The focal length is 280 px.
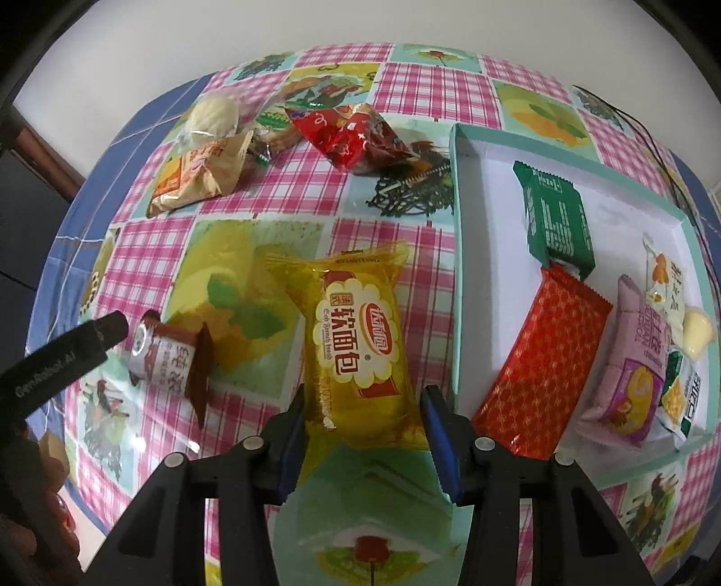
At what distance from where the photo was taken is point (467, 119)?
190 mm

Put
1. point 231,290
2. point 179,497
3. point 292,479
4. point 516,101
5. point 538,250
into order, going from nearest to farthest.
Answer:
point 179,497
point 292,479
point 538,250
point 231,290
point 516,101

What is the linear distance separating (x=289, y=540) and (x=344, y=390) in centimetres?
11.2

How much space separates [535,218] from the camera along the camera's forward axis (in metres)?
0.137

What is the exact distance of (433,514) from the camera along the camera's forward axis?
4.70 inches

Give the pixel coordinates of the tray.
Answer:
[464, 280]

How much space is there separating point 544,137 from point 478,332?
210 mm

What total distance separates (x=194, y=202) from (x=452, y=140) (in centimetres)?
21.2

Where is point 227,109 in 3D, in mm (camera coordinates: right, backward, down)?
(-134, -188, -202)

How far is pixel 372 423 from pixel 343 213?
0.134 m

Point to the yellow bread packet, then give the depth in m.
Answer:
(355, 333), 0.101 m

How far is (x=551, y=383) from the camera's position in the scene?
0.122m

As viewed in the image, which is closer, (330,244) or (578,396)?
(578,396)

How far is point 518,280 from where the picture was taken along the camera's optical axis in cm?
14.9

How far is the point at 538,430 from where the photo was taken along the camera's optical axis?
118mm

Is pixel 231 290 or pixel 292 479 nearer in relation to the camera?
pixel 292 479

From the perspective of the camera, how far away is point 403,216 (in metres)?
0.170

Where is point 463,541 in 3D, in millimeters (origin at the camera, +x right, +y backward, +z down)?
(55, -111, 126)

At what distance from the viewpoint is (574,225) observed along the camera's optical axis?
0.127 meters
